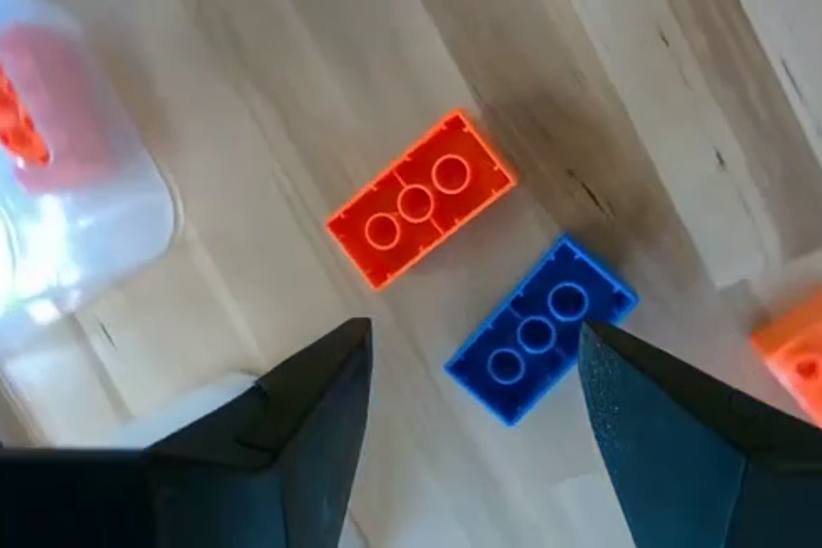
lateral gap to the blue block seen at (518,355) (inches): right 0.7
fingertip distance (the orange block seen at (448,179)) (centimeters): 8.8
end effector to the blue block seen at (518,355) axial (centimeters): 6.8
